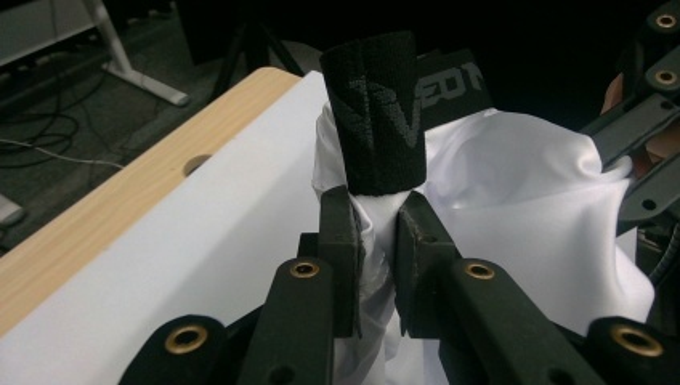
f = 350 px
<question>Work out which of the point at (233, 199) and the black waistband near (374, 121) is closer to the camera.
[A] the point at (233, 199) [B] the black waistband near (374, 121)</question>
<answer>B</answer>
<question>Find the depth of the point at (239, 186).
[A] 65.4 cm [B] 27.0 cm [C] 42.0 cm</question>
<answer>C</answer>
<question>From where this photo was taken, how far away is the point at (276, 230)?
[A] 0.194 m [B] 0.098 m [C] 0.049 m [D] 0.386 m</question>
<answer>D</answer>
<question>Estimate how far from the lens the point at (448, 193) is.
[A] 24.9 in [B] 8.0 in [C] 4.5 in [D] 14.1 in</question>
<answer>C</answer>
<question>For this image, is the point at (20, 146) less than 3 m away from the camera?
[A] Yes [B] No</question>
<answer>A</answer>
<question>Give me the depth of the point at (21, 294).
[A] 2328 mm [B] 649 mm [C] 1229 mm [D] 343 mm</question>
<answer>D</answer>
